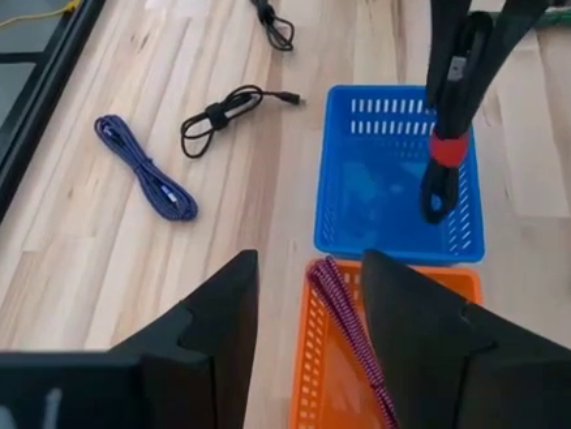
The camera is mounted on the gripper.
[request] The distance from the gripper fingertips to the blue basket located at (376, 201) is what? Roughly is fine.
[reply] 27 cm
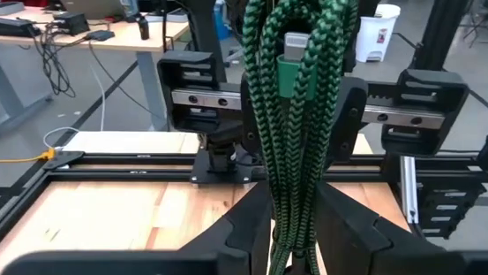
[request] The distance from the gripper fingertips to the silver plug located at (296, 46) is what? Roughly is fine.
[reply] 5 cm
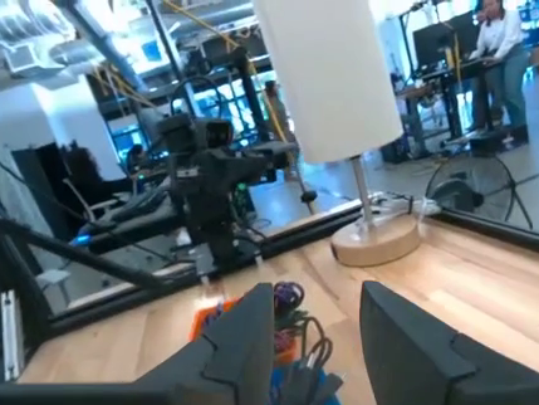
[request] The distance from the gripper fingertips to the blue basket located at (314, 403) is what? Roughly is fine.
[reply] 19 cm
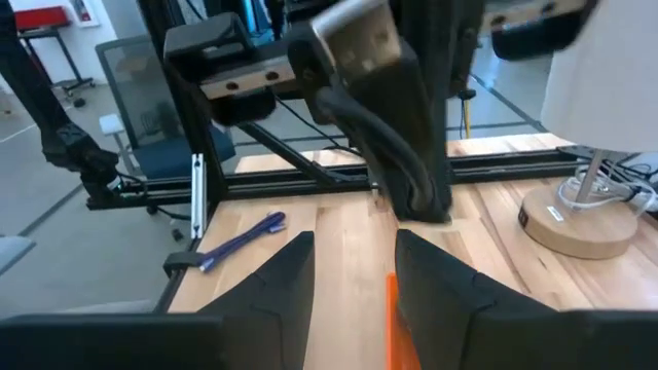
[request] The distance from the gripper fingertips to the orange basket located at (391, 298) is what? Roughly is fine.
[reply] 29 cm
